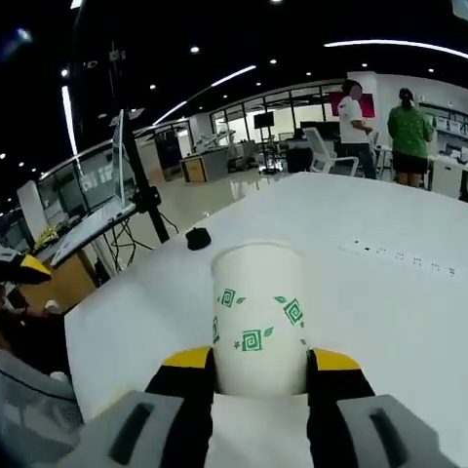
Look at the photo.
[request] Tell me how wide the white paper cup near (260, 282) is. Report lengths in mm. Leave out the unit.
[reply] 49
